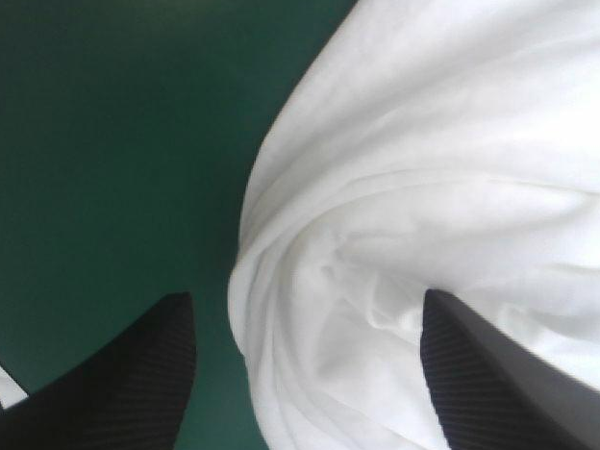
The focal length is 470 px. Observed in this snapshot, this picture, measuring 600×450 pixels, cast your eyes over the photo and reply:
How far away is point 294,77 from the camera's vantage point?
0.137 m

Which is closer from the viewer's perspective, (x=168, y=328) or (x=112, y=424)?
(x=112, y=424)

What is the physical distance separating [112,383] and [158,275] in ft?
0.304

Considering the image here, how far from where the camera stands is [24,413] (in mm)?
71

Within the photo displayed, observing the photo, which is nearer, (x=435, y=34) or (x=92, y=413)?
(x=92, y=413)

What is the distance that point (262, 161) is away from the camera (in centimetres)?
14.7

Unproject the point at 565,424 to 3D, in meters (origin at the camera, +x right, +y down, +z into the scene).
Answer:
(0.036, 0.027, 0.066)

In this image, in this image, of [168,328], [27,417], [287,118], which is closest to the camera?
[27,417]

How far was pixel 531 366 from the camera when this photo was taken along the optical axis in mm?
84

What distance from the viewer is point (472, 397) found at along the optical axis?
93 mm

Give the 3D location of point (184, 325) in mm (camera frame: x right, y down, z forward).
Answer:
(-27, 23, 113)

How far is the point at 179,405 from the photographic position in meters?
0.111

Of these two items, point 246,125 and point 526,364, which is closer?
point 526,364

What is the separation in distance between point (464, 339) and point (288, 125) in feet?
0.259

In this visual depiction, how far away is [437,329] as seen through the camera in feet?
0.358

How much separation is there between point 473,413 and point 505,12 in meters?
0.097

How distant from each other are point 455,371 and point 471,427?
11 millimetres

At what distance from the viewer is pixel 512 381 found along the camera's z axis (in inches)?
3.11

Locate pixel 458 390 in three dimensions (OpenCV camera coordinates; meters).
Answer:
(0.032, 0.034, 0.100)

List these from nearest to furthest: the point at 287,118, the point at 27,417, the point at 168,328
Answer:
the point at 27,417 < the point at 168,328 < the point at 287,118

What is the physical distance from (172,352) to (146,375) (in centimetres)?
1.4

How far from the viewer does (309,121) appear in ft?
0.461

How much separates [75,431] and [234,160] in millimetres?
97
